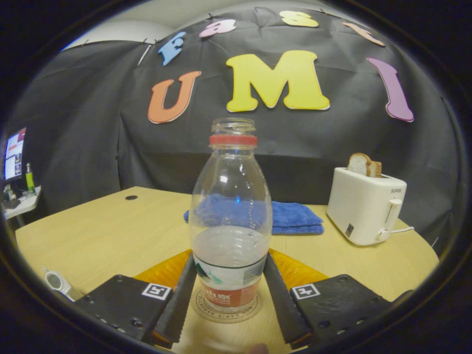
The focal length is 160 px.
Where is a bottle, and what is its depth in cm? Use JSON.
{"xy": [231, 202], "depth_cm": 8.8}
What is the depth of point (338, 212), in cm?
34.1
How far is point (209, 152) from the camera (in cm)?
58.2
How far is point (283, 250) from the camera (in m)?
0.27
